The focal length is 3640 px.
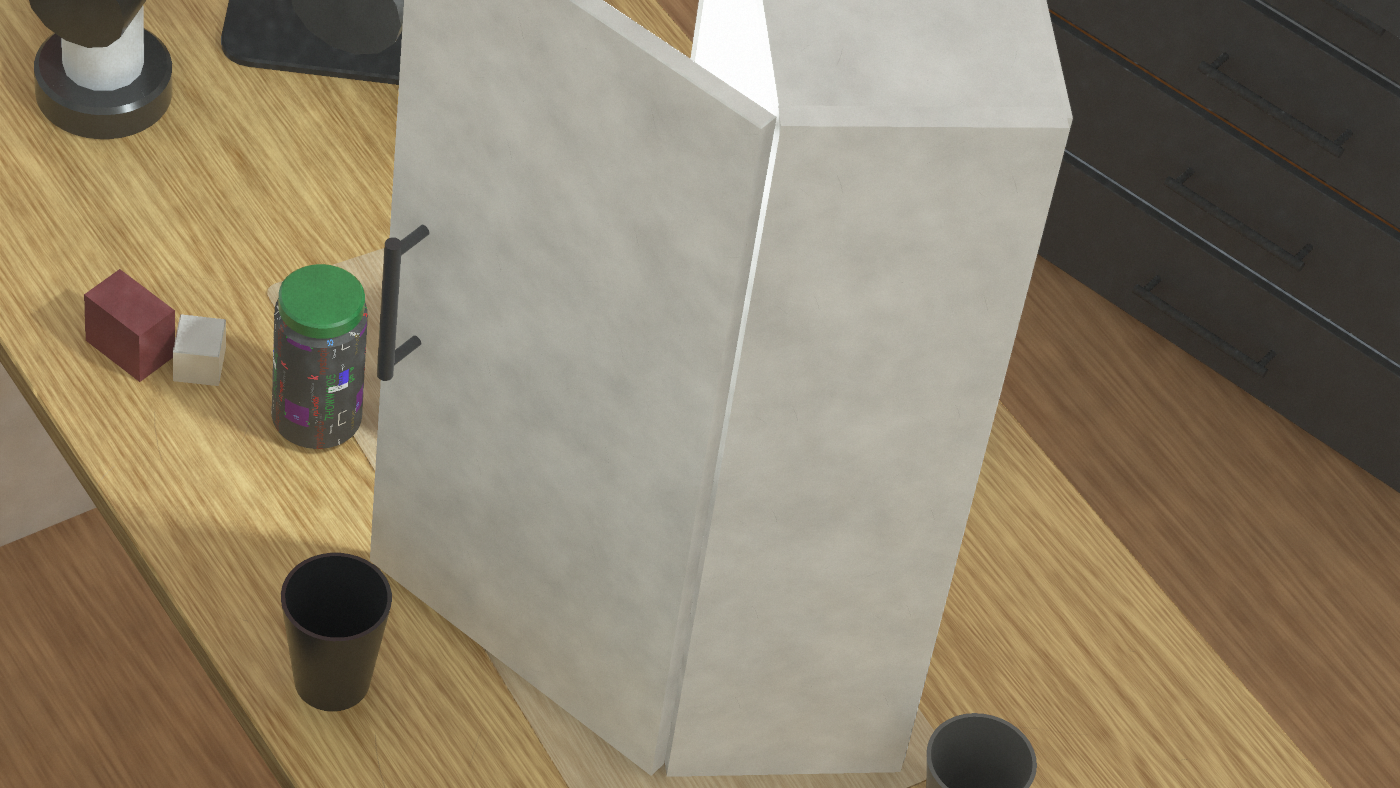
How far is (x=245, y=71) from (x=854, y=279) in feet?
3.03

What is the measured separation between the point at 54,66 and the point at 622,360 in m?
0.79

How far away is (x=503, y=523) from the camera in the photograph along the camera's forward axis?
2448mm

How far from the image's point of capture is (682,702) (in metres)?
2.44

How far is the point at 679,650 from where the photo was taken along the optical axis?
7.896 feet

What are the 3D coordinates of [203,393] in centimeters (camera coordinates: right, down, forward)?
(-36.8, 0.0, 269.1)

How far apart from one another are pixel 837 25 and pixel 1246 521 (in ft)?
5.81

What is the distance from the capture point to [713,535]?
7.566 feet

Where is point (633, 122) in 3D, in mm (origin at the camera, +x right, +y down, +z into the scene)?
(-38, -157, 2099)

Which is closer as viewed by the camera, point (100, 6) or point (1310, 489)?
point (100, 6)

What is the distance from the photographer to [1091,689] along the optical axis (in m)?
2.60

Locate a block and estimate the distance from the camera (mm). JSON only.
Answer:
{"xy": [199, 350], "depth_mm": 2672}

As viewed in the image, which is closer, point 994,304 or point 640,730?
point 994,304

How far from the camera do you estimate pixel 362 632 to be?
2.44 metres

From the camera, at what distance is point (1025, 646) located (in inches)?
103.16

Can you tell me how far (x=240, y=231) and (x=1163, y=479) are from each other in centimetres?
130.3

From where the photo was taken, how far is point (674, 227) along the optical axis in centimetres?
213.0

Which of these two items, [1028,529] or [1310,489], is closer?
[1028,529]
